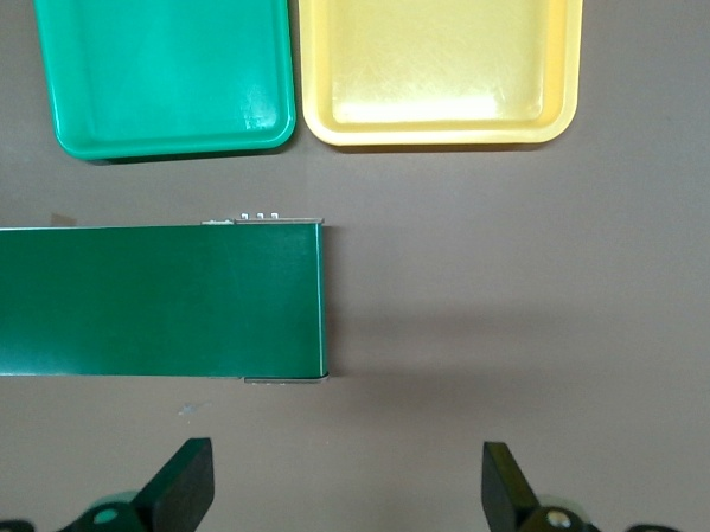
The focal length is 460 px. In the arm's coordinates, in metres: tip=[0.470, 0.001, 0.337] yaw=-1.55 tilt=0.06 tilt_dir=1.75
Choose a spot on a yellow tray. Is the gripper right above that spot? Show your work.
Yellow tray: at (401, 71)
Spot straight below the gripper: (389, 301)
Gap right in the picture: about 0.014 m
Gap up in the picture: about 0.238 m
Picture right, in the arm's axes = (cos(yaw), sin(yaw)) = (cos(-1.55), sin(-1.55)) = (0.021, -1.000)
Picture up, in the arm's axes = (-sin(yaw), cos(yaw)) = (1.000, 0.021)
Move = gap right * picture right + gap up * picture up = 0.014 * (0.021, -1.000) + 0.238 * (1.000, 0.021) = (0.238, -0.009) m
Target = tip + move = (0.470, 0.001) + (0.238, -0.009) = (0.708, -0.008) m
Length of the move = sqrt(0.238^2 + (-0.009)^2) = 0.238 m
Lined up (within 0.02 m)? 0.238 >= 0.02, so no
